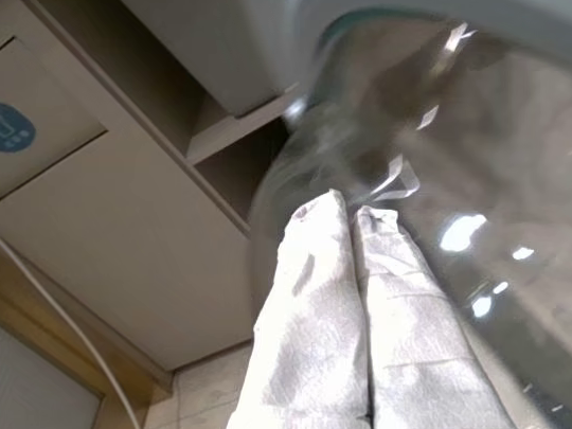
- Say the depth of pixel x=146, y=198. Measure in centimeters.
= 117.3
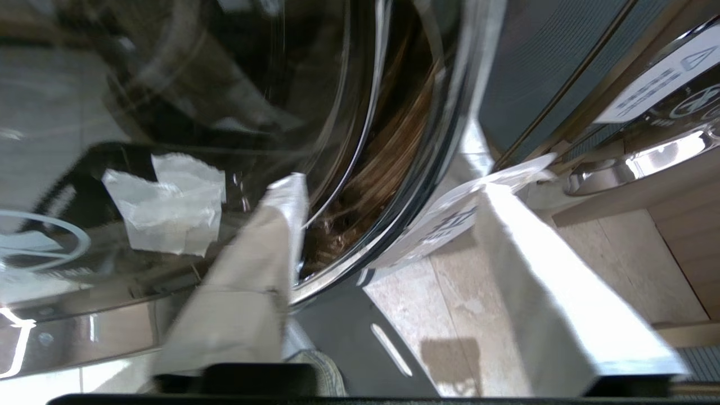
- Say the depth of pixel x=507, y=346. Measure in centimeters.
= 83.1
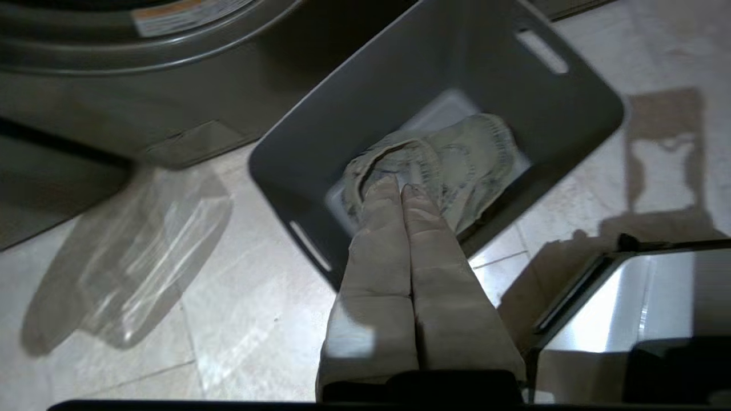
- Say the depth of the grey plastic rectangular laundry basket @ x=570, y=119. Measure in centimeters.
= 46.7
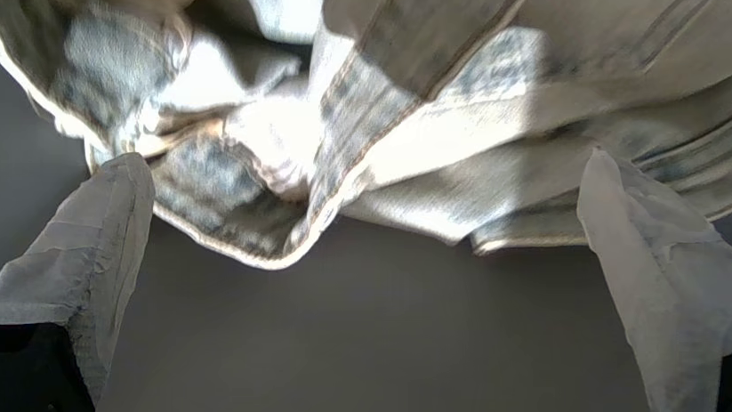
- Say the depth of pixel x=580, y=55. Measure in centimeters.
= 21.8
